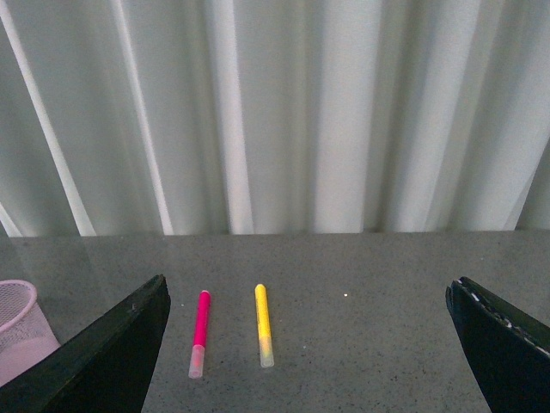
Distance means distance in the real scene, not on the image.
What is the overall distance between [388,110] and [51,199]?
2.160ft

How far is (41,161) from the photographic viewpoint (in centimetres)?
62.8

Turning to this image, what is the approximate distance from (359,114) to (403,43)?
12.8 cm

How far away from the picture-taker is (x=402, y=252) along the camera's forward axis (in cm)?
59.5

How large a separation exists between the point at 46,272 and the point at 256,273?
0.352 meters

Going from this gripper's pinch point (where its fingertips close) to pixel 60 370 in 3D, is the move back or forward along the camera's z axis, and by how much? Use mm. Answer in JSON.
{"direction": "back", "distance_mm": 37}

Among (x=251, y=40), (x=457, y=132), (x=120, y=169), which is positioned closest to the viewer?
(x=251, y=40)

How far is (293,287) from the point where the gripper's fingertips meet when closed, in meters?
0.433

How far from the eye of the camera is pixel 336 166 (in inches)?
23.69

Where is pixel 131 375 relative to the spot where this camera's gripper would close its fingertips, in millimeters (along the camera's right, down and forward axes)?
(-42, 16, -20)

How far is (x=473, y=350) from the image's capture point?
8.7 centimetres

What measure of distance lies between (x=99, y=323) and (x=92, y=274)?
55.6 centimetres

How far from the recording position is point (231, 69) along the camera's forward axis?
0.503 meters

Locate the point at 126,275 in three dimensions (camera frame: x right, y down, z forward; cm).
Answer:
(-24.3, 10.6, 55.6)

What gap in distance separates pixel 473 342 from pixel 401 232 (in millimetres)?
590

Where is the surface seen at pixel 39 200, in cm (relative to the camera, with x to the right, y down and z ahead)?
(-45.9, -1.9, 66.0)

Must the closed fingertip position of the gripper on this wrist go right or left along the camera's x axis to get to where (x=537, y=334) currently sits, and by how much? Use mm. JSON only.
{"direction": "right", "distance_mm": 48}

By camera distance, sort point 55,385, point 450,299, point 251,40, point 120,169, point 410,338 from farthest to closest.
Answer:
point 120,169 > point 251,40 > point 410,338 > point 450,299 > point 55,385

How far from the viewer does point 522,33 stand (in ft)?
1.678

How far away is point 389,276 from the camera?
0.542m

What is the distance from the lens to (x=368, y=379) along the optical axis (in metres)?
0.388

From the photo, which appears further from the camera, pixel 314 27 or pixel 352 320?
pixel 314 27

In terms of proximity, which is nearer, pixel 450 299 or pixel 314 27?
pixel 450 299

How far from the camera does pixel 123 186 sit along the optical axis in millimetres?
655

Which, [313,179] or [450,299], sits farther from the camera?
[313,179]

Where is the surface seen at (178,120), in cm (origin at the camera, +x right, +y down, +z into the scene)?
(-15.9, -14.7, 55.9)

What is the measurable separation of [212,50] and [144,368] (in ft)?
1.677
